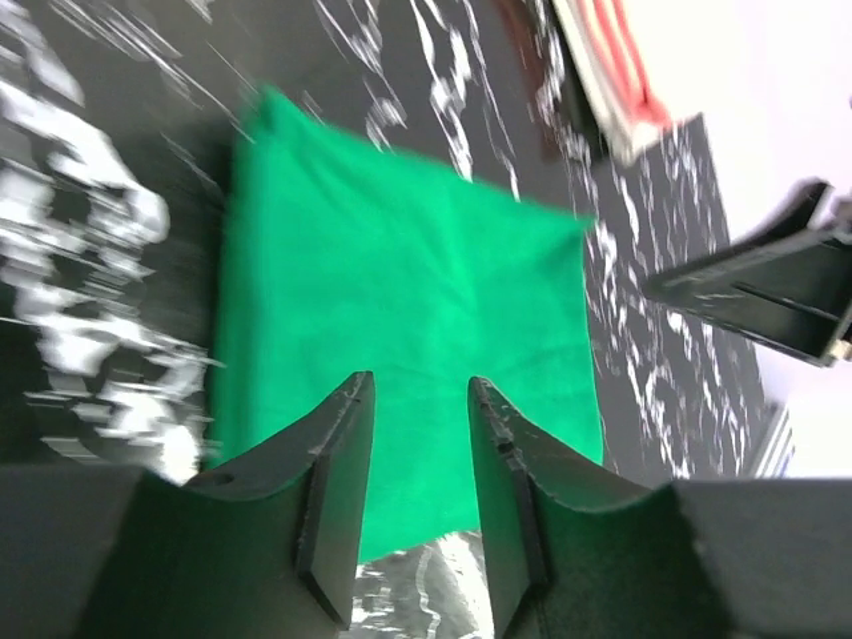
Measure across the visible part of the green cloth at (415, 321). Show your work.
Real span ≈ 18.7 cm
Edges: (397, 549), (429, 162)
Apparent span = sqrt((429 - 397)^2 + (549 - 162)^2) = 388 px
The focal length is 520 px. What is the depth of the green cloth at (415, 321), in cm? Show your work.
Depth = focal length * real span / apparent span = 520 * 18.7 / 388 = 25.1 cm
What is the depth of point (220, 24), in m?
0.222
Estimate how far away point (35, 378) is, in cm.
17.7
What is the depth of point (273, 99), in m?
0.203
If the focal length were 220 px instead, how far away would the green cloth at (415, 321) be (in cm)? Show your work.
Depth = focal length * real span / apparent span = 220 * 18.7 / 388 = 10.6 cm
